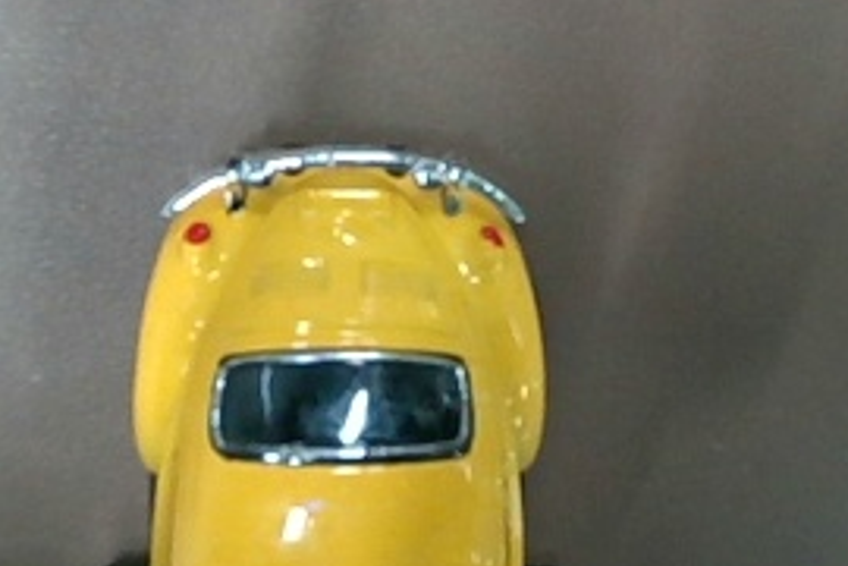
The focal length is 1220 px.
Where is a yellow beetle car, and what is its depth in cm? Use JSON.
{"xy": [337, 413], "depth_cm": 12.1}
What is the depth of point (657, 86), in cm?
15.1
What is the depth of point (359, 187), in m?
0.134
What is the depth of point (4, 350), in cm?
14.8
